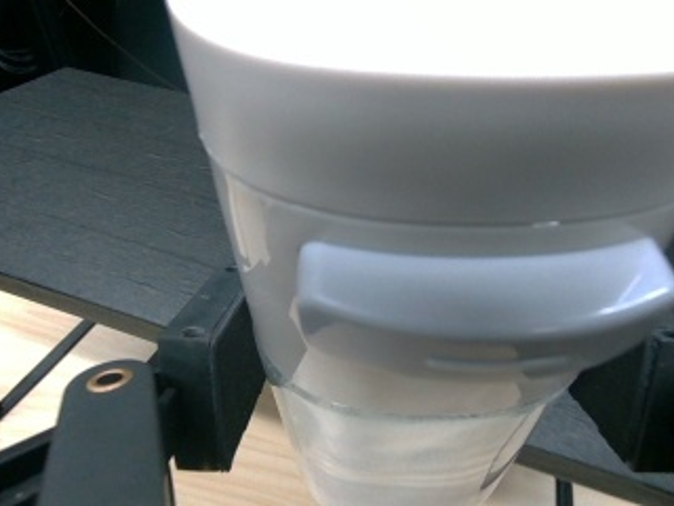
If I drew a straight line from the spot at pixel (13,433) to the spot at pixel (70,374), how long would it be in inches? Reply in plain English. 2.0 in or so.
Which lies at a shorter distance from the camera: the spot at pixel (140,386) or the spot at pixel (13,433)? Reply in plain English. The spot at pixel (140,386), by the look of it.
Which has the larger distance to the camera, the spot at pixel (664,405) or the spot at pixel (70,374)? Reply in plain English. The spot at pixel (70,374) is further.
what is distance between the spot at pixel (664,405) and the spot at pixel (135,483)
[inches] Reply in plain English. Straight line: 3.0 in.
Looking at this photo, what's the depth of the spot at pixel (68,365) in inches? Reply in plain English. Roughly 15.0 in.
